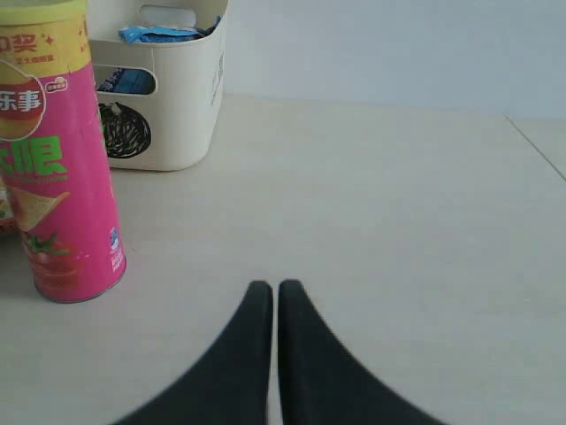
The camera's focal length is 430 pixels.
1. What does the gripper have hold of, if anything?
It doesn't appear to be holding anything.
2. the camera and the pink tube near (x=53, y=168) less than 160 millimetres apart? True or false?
false
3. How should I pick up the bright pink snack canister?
Grip it gently around the middle and keep it upright, so you don't dent it or crush what's inside.
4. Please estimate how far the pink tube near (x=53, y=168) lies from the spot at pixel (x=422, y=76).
Straight line: 527 millimetres.
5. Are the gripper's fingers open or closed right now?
Nearly closed
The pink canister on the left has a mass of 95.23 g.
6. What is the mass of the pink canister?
The pink canister has a mass of 95.23 g.
